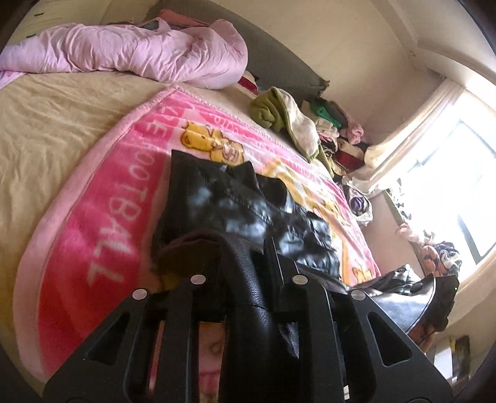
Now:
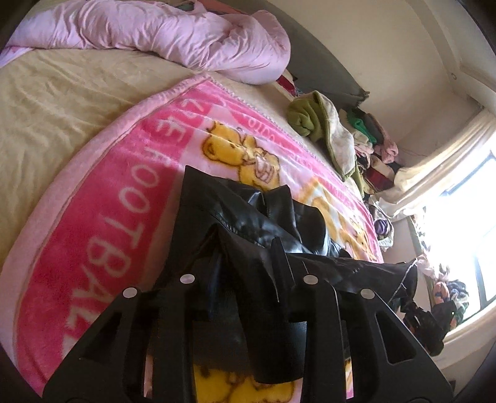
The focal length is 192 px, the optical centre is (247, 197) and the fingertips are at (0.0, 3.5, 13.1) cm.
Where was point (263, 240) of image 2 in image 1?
[231, 190]
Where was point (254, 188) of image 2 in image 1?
[223, 164]
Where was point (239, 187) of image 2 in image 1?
[210, 162]
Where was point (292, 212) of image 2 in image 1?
[254, 177]
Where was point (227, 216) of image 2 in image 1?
[204, 176]
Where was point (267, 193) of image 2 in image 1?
[233, 168]
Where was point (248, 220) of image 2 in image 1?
[219, 178]
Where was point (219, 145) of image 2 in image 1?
[193, 137]
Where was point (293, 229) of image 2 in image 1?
[256, 188]
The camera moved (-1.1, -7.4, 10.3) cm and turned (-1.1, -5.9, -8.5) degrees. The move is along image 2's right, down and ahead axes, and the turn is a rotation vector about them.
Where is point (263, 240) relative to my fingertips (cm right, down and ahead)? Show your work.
In image 1: (231, 190)
Lens distortion: small
With the camera's turn undone = (231, 190) rotated by (1.1, 5.9, 8.5) degrees = (252, 186)
Shift in y = 186 − 240 = -54 px
Pixels from centre = 186 − 197 = -11 px
Depth = (focal length × move down − pixels from centre × move ahead) / shift = (192 × (-7.4) − (-11) × 10.3) / (-54) = (-1420.8 − (-113.3)) / (-54) = -1307.5 / (-54) = 24.2 cm
Right of the camera ≈ 2.0 cm
Down from the camera ≈ 5.6 cm
From the fingertips = (right, down, depth) − fingertips = (2.0, 5.6, 24.2) − (0.0, 3.5, 13.1) = (2.0, 2.1, 11.1) cm
Between the fingers? no
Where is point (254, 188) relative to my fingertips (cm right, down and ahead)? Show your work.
In image 1: (223, 164)
Lens distortion: too large to triangulate
Depth ≈ 31.4 cm
Right of the camera = (x − centre x) × depth / focal length = (254 − 247) × 31.4 / 192 = 1.1 cm
Down from the camera = (y − centre y) × depth / focal length = (188 − 197) × 31.4 / 192 = -1.5 cm
From the fingertips = (right, down, depth) − fingertips = (1.1, -1.5, 31.4) − (0.0, 3.5, 13.1) = (1.1, -5.0, 18.3) cm
Between the fingers? no
